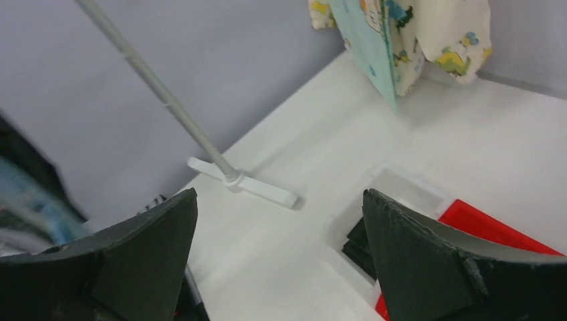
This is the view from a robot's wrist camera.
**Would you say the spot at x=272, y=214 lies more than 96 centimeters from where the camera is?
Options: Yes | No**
No

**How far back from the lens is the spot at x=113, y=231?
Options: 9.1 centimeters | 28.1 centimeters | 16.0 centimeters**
9.1 centimeters

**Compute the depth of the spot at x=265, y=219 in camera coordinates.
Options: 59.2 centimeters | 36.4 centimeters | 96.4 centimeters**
59.2 centimeters

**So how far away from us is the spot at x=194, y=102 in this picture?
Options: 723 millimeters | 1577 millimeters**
723 millimeters

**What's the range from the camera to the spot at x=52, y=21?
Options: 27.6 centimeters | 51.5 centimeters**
51.5 centimeters

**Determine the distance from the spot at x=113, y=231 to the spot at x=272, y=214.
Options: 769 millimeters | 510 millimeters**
510 millimeters

